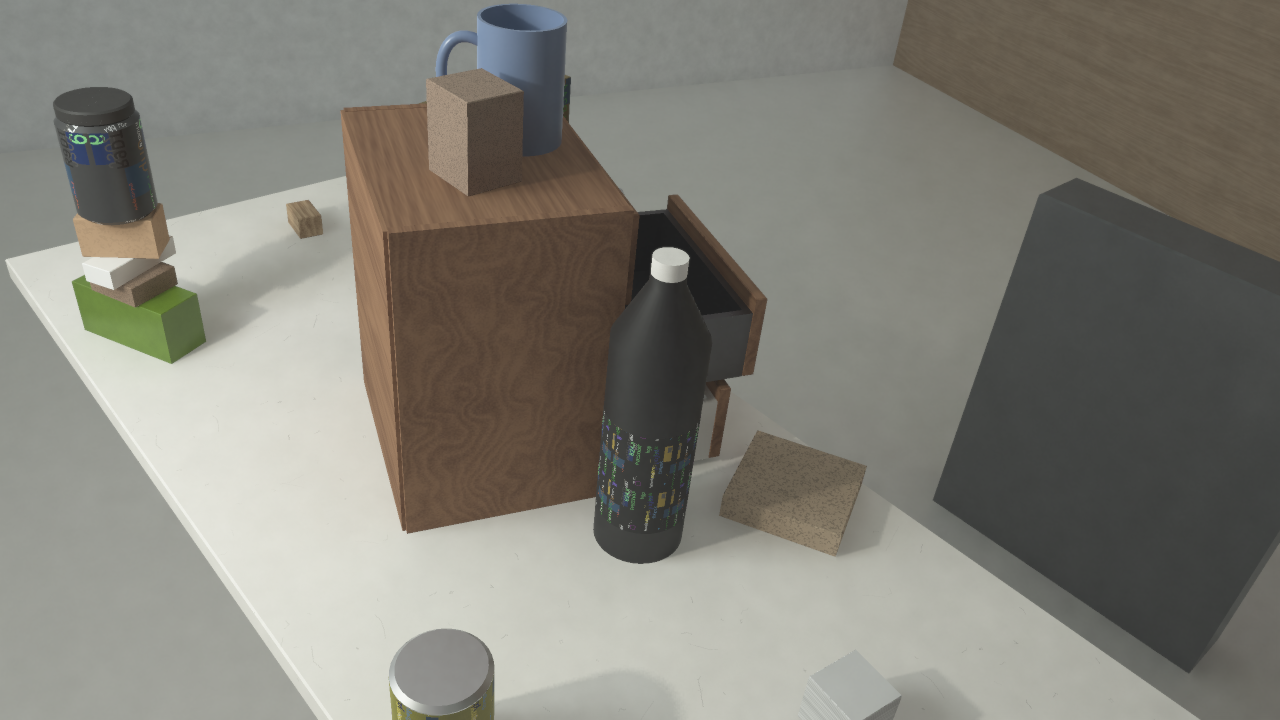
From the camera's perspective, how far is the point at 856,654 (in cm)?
83.1

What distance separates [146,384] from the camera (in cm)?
111.5

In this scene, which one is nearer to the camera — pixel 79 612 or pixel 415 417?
pixel 415 417

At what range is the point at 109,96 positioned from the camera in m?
1.033

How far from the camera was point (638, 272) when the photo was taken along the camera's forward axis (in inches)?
46.31

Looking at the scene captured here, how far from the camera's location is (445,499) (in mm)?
960

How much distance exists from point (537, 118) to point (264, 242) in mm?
645

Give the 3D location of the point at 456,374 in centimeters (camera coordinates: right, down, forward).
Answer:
(-16.0, 1.3, 88.1)

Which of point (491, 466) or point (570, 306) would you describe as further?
point (491, 466)

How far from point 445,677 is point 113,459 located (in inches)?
75.69

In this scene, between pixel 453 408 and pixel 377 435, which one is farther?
pixel 377 435

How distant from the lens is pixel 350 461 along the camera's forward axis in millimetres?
1043

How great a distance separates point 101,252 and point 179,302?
0.307 feet

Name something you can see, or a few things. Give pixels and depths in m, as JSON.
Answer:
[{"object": "block", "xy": [304, 219], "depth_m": 1.388}, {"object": "box", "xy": [124, 237], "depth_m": 1.092}]

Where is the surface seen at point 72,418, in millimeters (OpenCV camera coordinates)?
(-1354, 140, 2410)

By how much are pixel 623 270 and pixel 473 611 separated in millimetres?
331

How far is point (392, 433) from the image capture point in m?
0.929

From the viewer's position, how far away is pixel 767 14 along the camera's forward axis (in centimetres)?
460.5
